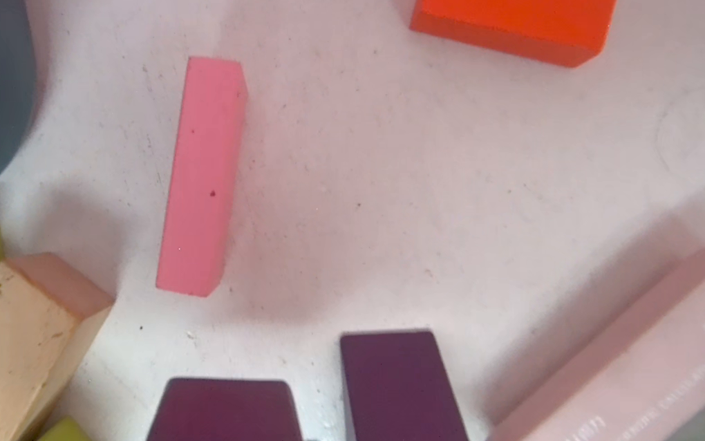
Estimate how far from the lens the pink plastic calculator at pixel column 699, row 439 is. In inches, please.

6.1 in

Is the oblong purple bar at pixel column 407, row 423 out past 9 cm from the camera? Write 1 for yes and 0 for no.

1

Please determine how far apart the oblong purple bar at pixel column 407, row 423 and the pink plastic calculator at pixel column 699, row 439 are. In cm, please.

7.6 cm

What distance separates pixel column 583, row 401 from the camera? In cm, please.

14.7 cm

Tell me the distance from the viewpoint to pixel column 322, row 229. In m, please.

0.155 m

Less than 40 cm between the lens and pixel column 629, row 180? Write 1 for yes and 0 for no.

1

